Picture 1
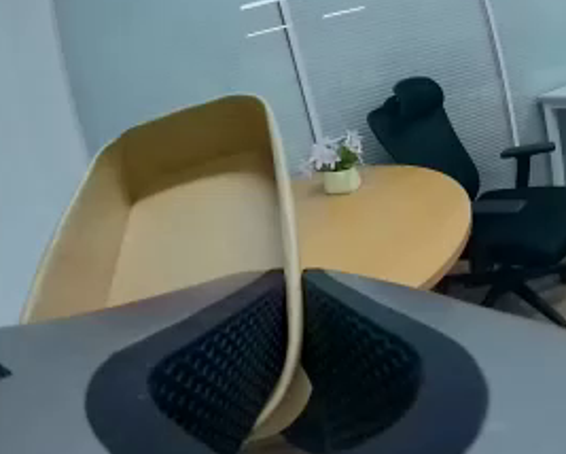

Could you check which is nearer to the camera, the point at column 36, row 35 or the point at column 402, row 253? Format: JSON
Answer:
{"answer": "point at column 402, row 253"}
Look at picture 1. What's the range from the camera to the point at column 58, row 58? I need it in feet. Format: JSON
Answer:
{"answer_ft": 3.8}
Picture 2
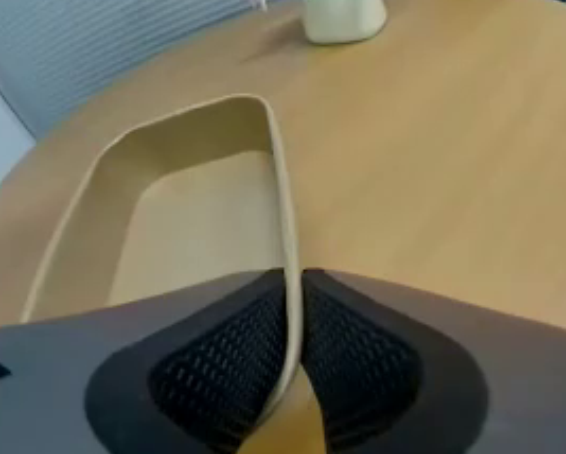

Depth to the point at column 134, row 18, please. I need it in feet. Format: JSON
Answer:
{"answer_ft": 2.2}
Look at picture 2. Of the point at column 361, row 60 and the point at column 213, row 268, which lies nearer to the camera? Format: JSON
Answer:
{"answer": "point at column 213, row 268"}
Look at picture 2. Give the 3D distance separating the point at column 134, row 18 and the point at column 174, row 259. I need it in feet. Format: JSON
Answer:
{"answer_ft": 2.7}
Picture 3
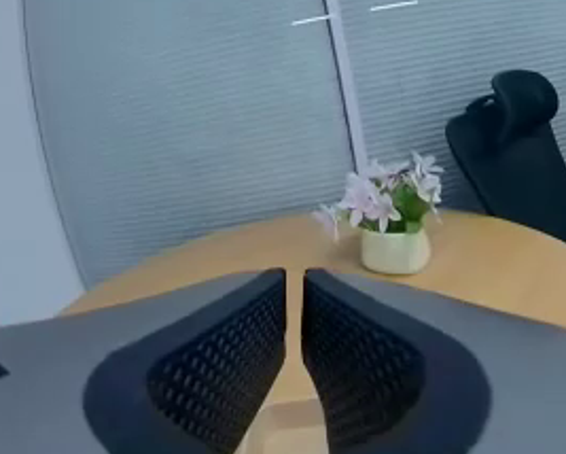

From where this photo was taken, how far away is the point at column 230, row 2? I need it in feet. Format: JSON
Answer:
{"answer_ft": 2.5}
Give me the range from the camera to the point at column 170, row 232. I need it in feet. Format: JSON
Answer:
{"answer_ft": 3.5}
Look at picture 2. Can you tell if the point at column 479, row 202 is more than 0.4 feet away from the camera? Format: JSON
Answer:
{"answer": true}
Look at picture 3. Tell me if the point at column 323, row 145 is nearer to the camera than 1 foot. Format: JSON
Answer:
{"answer": false}
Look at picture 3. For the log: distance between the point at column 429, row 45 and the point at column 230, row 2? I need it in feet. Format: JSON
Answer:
{"answer_ft": 2.0}
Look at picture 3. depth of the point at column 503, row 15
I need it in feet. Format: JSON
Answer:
{"answer_ft": 2.3}
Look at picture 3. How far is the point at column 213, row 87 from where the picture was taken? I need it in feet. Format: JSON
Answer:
{"answer_ft": 2.8}
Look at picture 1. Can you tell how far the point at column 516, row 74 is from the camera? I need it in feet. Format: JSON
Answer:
{"answer_ft": 4.4}
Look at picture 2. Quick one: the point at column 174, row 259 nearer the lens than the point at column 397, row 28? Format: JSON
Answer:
{"answer": true}
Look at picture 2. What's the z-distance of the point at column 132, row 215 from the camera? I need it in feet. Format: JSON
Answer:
{"answer_ft": 0.6}
